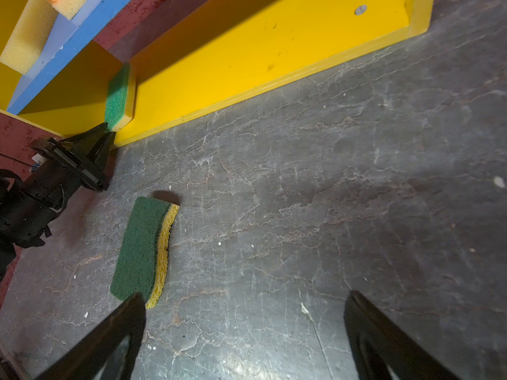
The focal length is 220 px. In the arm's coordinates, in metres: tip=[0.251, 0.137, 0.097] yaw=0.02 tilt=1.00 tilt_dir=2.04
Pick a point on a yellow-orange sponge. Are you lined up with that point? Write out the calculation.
Yellow-orange sponge: at (27, 40)
Where the gripper would land, going straight down: (306, 297)
Gap right in the picture ≈ -0.263 m
Gap up in the picture ≈ 0.261 m
Picture right, in the arm's axes = (cos(yaw), sin(yaw)) = (cos(0.02), sin(0.02)) = (1.000, 0.020)
Picture up, in the arm's axes = (-sin(yaw), cos(yaw)) = (-0.020, 1.000)
Move = gap right * picture right + gap up * picture up = -0.263 * (1.000, 0.020) + 0.261 * (-0.020, 1.000) = (-0.268, 0.256) m
Goal = tip + move = (0.251, 0.137) + (-0.268, 0.256) = (-0.017, 0.393) m
Distance to move = sqrt((-0.268)^2 + 0.256^2) = 0.371 m
Lined up (within 0.02 m)? 0.371 >= 0.02, so no
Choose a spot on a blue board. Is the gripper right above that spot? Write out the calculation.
Blue board: at (71, 34)
Where the gripper would land, going straight down: (306, 297)
Gap right in the picture ≈ -0.140 m
Gap up in the picture ≈ 0.197 m
Picture right, in the arm's axes = (cos(yaw), sin(yaw)) = (cos(0.02), sin(0.02)) = (1.000, 0.020)
Picture up, in the arm's axes = (-sin(yaw), cos(yaw)) = (-0.020, 1.000)
Move = gap right * picture right + gap up * picture up = -0.140 * (1.000, 0.020) + 0.197 * (-0.020, 1.000) = (-0.144, 0.194) m
Goal = tip + move = (0.251, 0.137) + (-0.144, 0.194) = (0.107, 0.331) m
Distance to move = sqrt((-0.144)^2 + 0.194^2) = 0.242 m
Lined up (within 0.02 m)? 0.242 >= 0.02, so no
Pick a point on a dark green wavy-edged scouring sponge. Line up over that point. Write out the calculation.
Dark green wavy-edged scouring sponge: at (140, 275)
Where the gripper would land, going straight down: (306, 297)
Gap right in the picture ≈ -0.173 m
Gap up in the picture ≈ 0.013 m
Picture right, in the arm's axes = (cos(yaw), sin(yaw)) = (cos(0.02), sin(0.02)) = (1.000, 0.020)
Picture up, in the arm's axes = (-sin(yaw), cos(yaw)) = (-0.020, 1.000)
Move = gap right * picture right + gap up * picture up = -0.173 * (1.000, 0.020) + 0.013 * (-0.020, 1.000) = (-0.173, 0.010) m
Goal = tip + move = (0.251, 0.137) + (-0.173, 0.010) = (0.078, 0.147) m
Distance to move = sqrt((-0.173)^2 + 0.010^2) = 0.173 m
Already lined up (within 0.02 m)? 0.173 >= 0.02, so no
